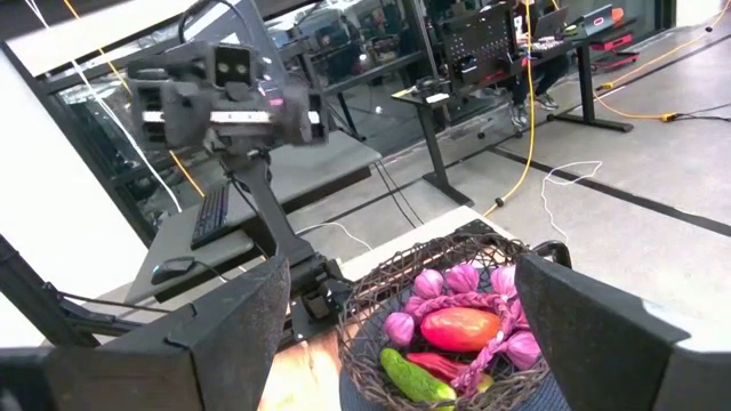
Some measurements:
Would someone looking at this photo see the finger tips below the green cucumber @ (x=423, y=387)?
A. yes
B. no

B. no

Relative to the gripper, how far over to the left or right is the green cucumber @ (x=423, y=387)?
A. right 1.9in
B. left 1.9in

A. right 1.9in

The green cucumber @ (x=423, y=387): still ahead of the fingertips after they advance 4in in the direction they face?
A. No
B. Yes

B. Yes

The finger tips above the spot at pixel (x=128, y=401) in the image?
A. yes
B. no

A. yes

